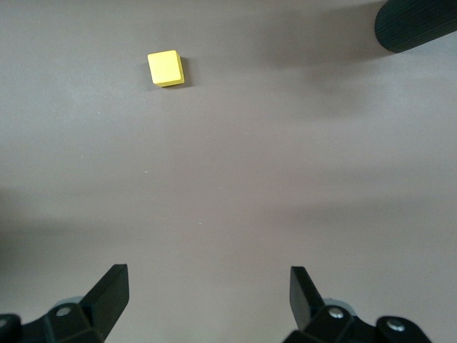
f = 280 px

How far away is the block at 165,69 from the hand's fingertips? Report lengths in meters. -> 0.40 meters
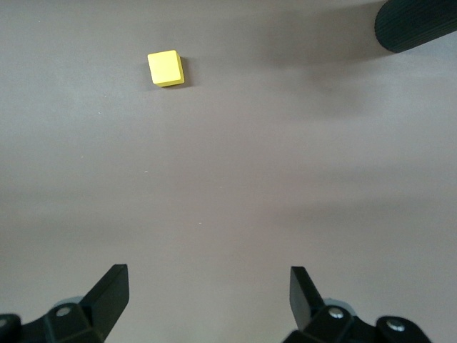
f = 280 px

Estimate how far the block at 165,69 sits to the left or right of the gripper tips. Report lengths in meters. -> 0.10 meters to the left
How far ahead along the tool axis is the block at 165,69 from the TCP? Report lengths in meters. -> 0.33 meters
